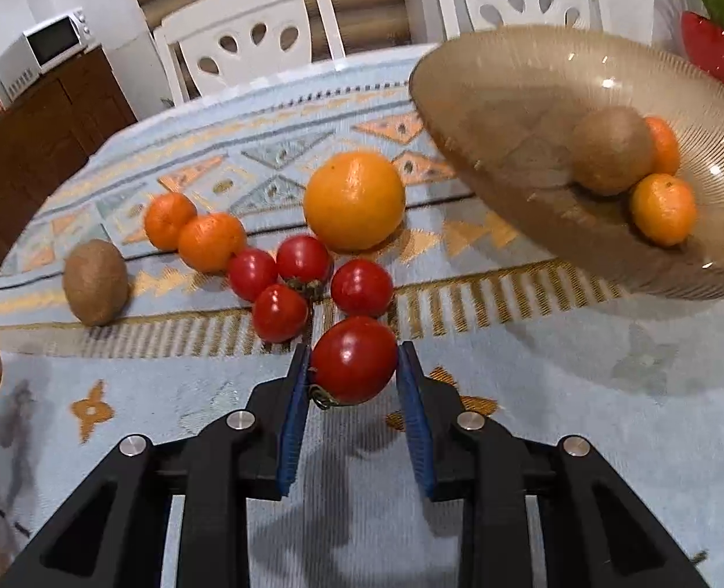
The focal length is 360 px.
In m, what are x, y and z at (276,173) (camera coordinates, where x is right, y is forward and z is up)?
(-0.068, 0.266, 0.094)

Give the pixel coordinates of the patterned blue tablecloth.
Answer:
(649,436)

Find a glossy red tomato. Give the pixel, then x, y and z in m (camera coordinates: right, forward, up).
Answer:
(354, 360), at (-0.002, 0.111, -0.021)

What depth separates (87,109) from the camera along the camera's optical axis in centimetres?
111.7

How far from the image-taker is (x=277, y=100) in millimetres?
370

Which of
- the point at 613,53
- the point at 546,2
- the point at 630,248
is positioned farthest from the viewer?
the point at 546,2

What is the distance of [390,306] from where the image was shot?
0.178m

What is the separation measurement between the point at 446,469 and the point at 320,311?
12.4 centimetres

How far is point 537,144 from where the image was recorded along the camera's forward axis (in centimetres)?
22.7

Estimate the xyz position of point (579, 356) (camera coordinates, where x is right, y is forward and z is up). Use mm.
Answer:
(98, 140, -30)

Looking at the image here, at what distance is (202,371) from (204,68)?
70.2cm

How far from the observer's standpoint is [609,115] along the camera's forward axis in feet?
0.514

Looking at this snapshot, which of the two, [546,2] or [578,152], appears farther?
[546,2]

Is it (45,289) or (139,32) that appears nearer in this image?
(45,289)

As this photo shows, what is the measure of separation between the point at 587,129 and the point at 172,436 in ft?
0.941

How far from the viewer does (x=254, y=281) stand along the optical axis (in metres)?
0.181

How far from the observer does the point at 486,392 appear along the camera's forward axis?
14.3cm

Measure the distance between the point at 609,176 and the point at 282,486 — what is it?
215mm

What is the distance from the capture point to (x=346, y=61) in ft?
1.453
